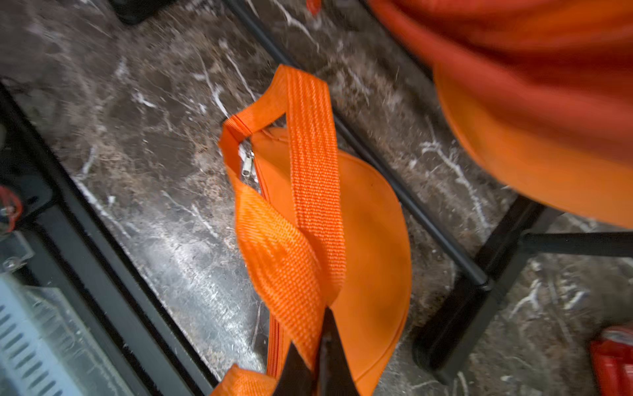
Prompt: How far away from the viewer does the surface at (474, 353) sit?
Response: I'd estimate 28.2 cm.

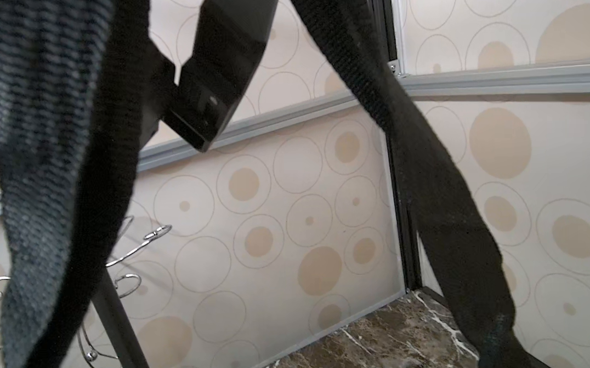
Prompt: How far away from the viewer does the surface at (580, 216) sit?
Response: I'd estimate 49.8 cm.

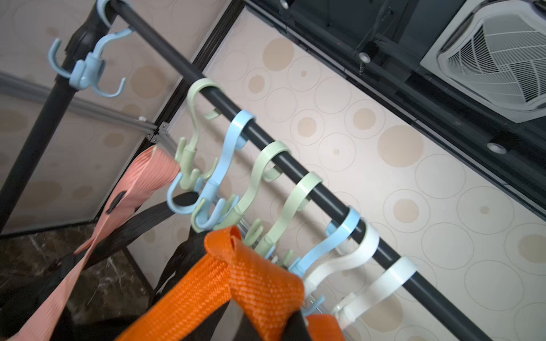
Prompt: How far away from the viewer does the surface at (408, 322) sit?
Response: I'd estimate 48.0 cm.

